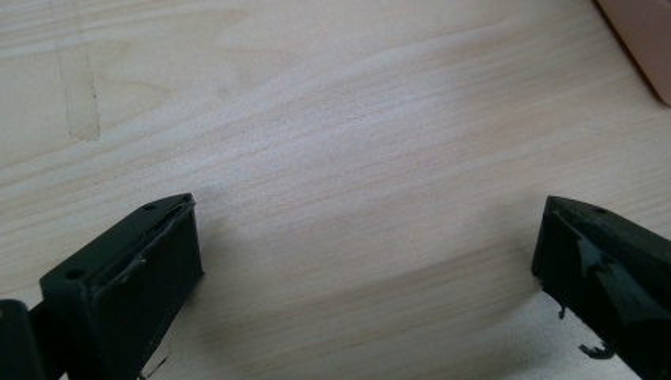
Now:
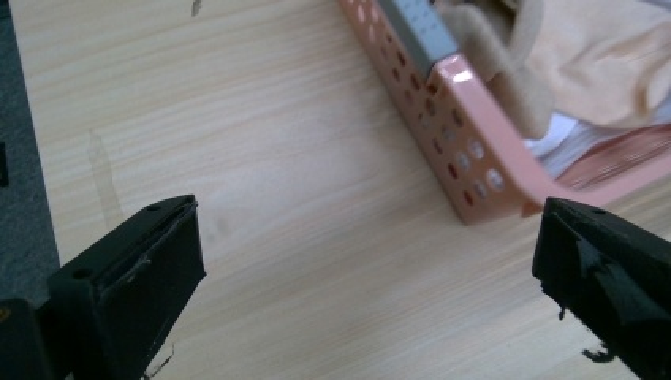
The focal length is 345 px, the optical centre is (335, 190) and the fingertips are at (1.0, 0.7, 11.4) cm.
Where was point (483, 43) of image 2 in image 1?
out of view
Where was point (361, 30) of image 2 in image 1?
out of view
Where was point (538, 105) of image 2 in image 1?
out of view
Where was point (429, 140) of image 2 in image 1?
out of view
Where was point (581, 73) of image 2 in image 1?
out of view
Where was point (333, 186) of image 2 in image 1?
[433, 28]
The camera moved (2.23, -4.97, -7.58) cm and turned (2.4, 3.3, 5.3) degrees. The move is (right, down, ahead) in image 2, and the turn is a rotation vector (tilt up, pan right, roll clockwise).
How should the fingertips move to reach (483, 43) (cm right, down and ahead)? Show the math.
Same point in image 1: out of view, so can't triangulate
Depth ≈ 12.1 cm
Right of the camera = (x - centre x) × depth / focal length = (483 - 335) × 12.1 / 345 = 5.2 cm
Down from the camera = (y - centre y) × depth / focal length = (43 - 190) × 12.1 / 345 = -5.2 cm
From the fingertips = (right, down, depth) - fingertips = (5.2, -5.2, 12.1) - (1.0, 0.7, 11.4) = (4.2, -5.9, 0.7) cm
Between the fingers? no
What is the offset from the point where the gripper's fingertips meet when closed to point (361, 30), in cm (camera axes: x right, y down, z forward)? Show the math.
Same point in image 1: out of view, so can't triangulate
Depth ≈ 20.9 cm
Right of the camera = (x - centre x) × depth / focal length = (361 - 335) × 20.9 / 345 = 1.6 cm
Down from the camera = (y - centre y) × depth / focal length = (30 - 190) × 20.9 / 345 = -9.7 cm
From the fingertips = (right, down, depth) - fingertips = (1.6, -9.7, 20.9) - (1.0, 0.7, 11.4) = (0.6, -10.4, 9.5) cm
Between the fingers? no
